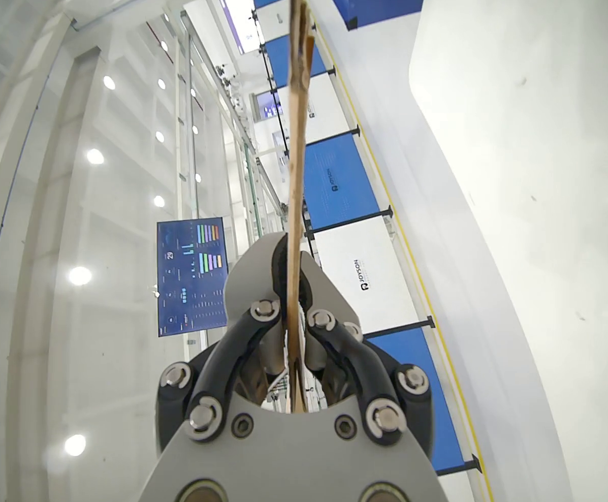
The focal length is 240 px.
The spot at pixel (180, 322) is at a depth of 2.9m.
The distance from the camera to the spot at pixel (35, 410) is 2.2m.
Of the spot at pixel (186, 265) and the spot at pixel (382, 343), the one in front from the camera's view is the spot at pixel (382, 343).
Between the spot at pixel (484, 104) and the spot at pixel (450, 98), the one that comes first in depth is the spot at pixel (484, 104).
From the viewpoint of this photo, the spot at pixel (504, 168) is 0.4m away.
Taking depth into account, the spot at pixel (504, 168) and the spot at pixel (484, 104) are 0.1m apart.
